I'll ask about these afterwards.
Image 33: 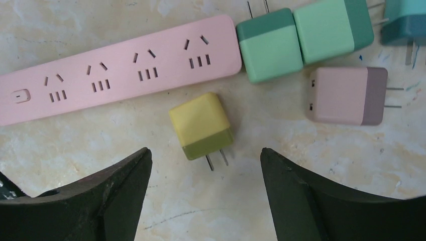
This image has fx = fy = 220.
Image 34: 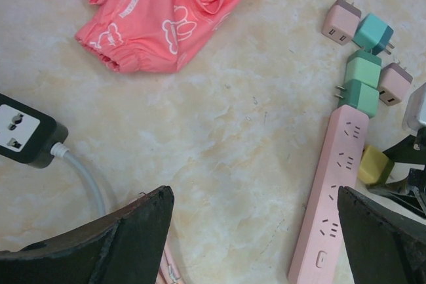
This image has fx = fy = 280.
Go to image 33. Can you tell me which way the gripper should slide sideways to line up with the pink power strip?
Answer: left
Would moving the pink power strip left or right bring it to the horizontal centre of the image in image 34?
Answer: left
